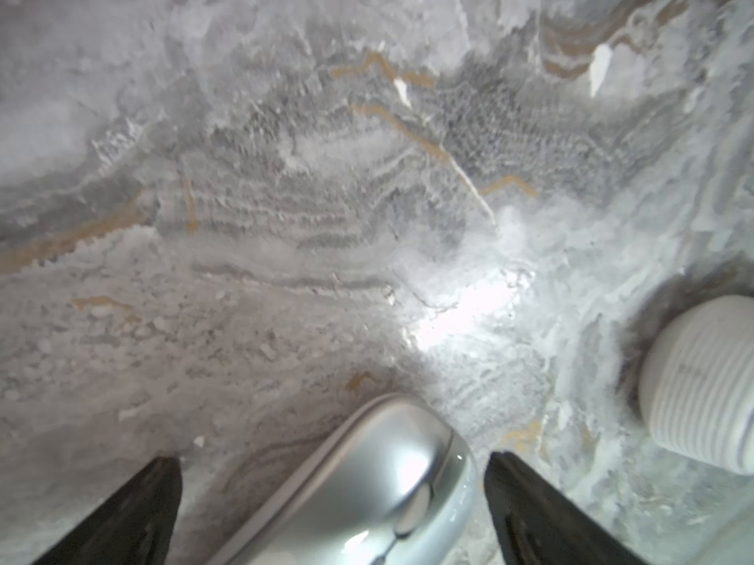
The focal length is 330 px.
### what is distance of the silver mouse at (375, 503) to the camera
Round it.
0.09 m

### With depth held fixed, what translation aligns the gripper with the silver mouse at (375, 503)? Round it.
right by 0.01 m, down by 0.01 m

